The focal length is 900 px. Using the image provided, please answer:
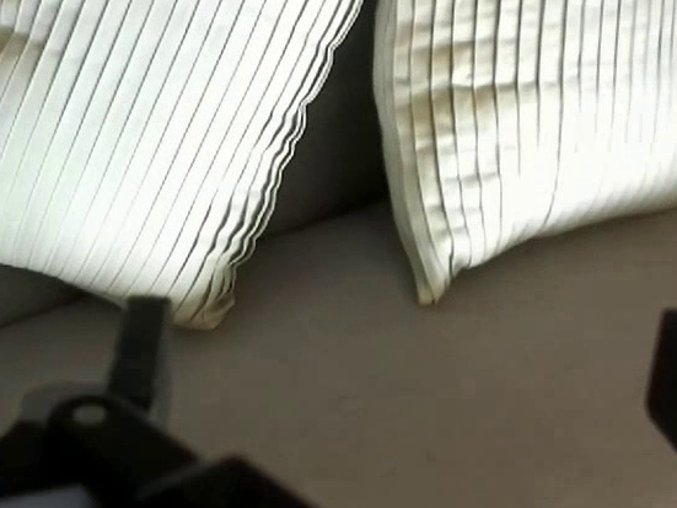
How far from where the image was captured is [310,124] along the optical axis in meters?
0.726

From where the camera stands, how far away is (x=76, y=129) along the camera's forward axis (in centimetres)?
56.6

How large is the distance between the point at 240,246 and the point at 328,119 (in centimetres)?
13.8

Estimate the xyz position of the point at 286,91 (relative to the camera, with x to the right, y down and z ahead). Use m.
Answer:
(-0.035, -0.107, 0.595)

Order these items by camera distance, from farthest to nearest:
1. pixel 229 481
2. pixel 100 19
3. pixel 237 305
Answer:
pixel 237 305 → pixel 100 19 → pixel 229 481

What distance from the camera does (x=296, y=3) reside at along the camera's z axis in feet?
1.856

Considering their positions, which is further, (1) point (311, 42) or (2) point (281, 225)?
(2) point (281, 225)

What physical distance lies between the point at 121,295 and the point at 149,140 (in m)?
0.138

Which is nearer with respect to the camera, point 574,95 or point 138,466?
point 138,466

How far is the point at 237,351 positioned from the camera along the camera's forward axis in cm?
66.0

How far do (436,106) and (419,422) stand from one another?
8.18 inches

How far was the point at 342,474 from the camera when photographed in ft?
1.870

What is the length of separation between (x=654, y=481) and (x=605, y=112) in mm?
250

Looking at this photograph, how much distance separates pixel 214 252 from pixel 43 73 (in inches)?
6.92

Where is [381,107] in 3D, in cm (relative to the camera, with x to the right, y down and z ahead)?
(2.8, -10.3, 63.9)

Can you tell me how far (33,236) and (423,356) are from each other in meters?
0.284

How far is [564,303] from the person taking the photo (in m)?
0.673

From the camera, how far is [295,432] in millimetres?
598

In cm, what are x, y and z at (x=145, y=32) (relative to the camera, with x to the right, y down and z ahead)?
(-11.9, -13.7, 54.5)

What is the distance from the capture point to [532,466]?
1.857 ft

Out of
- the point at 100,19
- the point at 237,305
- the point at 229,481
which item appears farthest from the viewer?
the point at 237,305

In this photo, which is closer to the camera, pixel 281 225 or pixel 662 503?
pixel 662 503

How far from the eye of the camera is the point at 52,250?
24.34 inches
